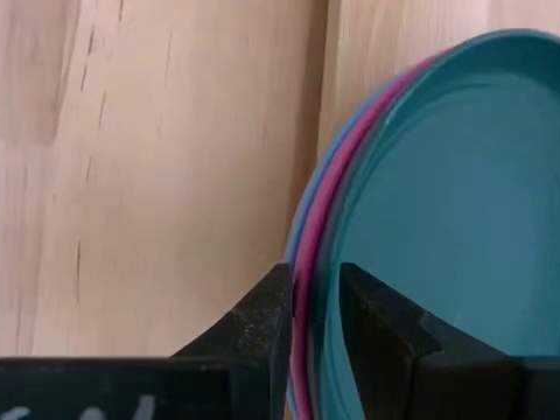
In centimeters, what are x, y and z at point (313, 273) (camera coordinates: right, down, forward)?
(1.0, 1.9, 11.3)

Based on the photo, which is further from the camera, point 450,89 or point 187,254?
point 187,254

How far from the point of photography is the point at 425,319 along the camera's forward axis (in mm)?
70

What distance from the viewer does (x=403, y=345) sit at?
0.064 meters

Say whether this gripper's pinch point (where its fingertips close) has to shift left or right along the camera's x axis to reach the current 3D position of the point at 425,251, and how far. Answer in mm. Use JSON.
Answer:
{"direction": "right", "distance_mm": 48}

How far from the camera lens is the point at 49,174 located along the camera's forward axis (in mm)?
160

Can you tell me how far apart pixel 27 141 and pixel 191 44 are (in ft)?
0.278

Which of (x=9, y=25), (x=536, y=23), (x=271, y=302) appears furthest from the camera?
(x=536, y=23)

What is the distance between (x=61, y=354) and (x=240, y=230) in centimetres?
9.6

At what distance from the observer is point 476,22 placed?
0.196 meters

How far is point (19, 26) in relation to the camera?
0.155 meters

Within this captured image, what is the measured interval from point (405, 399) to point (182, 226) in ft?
0.456

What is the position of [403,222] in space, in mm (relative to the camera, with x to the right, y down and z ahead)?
(49, 5, 148)

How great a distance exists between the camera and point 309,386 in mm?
113

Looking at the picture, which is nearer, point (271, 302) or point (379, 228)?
point (271, 302)

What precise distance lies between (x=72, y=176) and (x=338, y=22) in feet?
0.439

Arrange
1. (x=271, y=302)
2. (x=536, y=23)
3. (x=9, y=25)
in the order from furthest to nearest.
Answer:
(x=536, y=23) > (x=9, y=25) > (x=271, y=302)

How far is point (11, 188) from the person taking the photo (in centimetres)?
15.5

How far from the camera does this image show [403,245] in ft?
0.487

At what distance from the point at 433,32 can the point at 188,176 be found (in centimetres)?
14.0

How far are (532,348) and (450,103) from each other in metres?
0.123

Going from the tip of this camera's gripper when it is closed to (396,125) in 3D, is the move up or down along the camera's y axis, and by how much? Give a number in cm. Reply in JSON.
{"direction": "up", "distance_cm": 5.1}

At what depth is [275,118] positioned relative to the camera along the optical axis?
200 millimetres

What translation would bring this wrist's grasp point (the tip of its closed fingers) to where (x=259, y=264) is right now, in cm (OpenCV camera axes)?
(-2.2, 0.9, 8.9)

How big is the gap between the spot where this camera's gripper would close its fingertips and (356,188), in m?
0.030

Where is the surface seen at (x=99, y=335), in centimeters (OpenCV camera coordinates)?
(-8.1, 5.6, 16.9)
